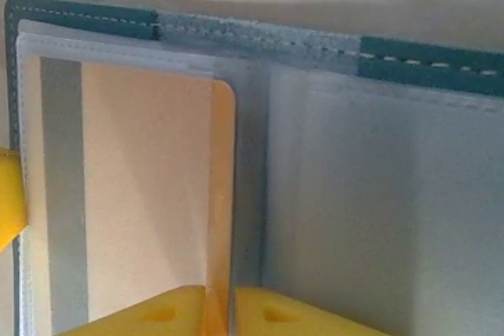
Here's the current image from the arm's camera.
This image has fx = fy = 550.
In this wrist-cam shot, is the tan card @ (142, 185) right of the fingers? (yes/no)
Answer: no
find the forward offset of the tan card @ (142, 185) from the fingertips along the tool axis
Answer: 1.7 cm
